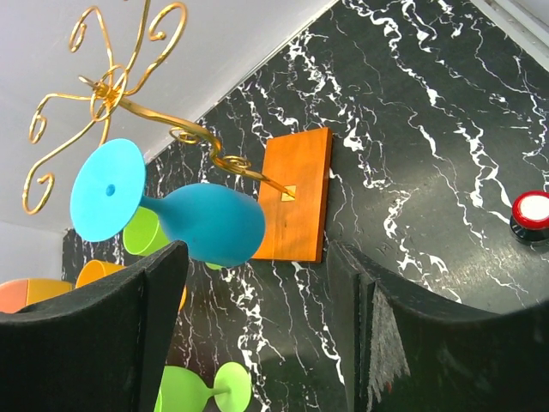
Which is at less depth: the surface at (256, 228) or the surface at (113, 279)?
Looking at the surface at (256, 228) and the surface at (113, 279), what sits nearer the lens is the surface at (113, 279).

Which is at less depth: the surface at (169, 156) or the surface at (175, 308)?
Looking at the surface at (169, 156) and the surface at (175, 308), what sits nearer the lens is the surface at (175, 308).

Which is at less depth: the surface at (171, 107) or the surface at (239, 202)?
Looking at the surface at (171, 107) and the surface at (239, 202), what sits nearer the lens is the surface at (239, 202).

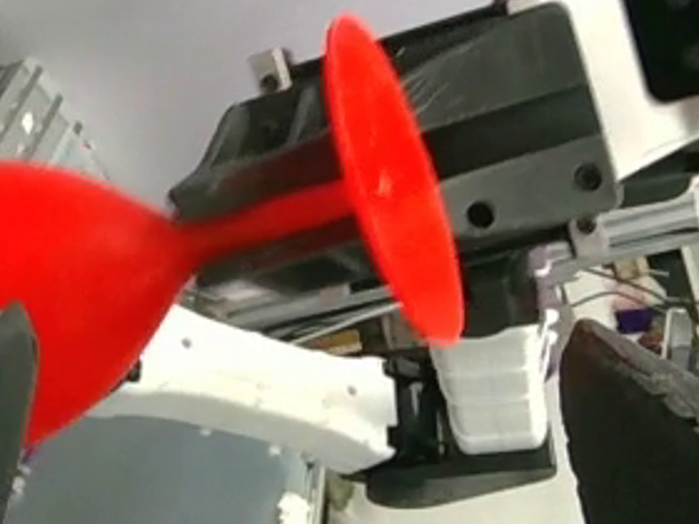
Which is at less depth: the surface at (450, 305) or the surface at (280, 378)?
Looking at the surface at (450, 305) and the surface at (280, 378), what sits nearer the lens is the surface at (450, 305).

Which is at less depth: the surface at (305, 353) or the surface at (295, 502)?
Looking at the surface at (305, 353) and the surface at (295, 502), what sits nearer the lens is the surface at (305, 353).

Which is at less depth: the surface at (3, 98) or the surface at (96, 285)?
Looking at the surface at (3, 98) and the surface at (96, 285), what sits nearer the lens is the surface at (96, 285).

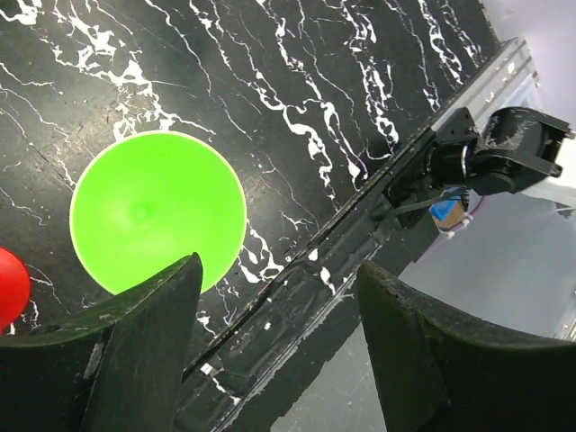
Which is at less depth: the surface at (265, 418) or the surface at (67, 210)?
Looking at the surface at (265, 418) and the surface at (67, 210), what sits nearer the lens is the surface at (67, 210).

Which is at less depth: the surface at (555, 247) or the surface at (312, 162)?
Looking at the surface at (555, 247) and the surface at (312, 162), what sits nearer the lens is the surface at (312, 162).

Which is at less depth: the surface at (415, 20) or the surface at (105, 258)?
Looking at the surface at (415, 20) and the surface at (105, 258), what sits nearer the lens is the surface at (105, 258).

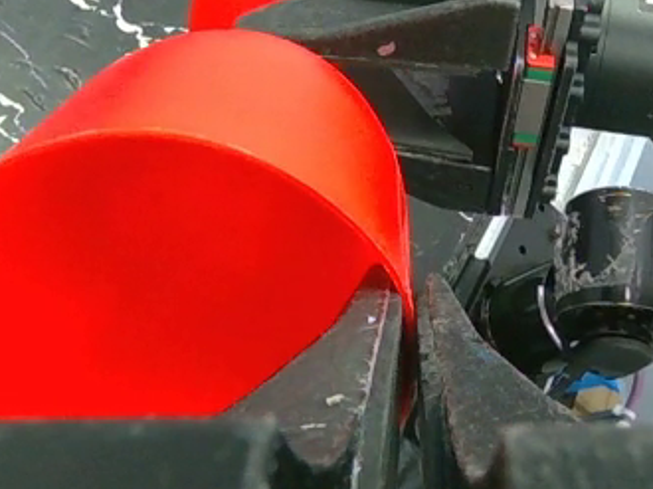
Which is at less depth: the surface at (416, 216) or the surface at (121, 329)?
Looking at the surface at (416, 216) and the surface at (121, 329), what sits nearer the lens is the surface at (121, 329).

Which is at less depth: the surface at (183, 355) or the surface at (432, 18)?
Looking at the surface at (183, 355) and the surface at (432, 18), what sits nearer the lens is the surface at (183, 355).

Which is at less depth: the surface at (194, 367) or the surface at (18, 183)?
Looking at the surface at (194, 367) and the surface at (18, 183), what sits nearer the lens is the surface at (18, 183).

